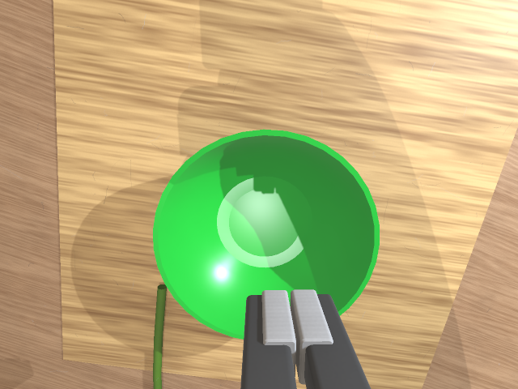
Which way should I jog the tool to line it up with the spot at pixel <355, 284>, left or right? Answer in a sentence.
It's right for the spot at pixel <355, 284>.
How much should the claw move across and up or down to aim at the spot at pixel <133, 344>? Roughly is fine. Answer in a sentence.
I'd say 12 centimeters left and 12 centimeters down.
Would you say the spot at pixel <452, 255> is left or right of the gripper? Tell me briefly.
Easy: right.
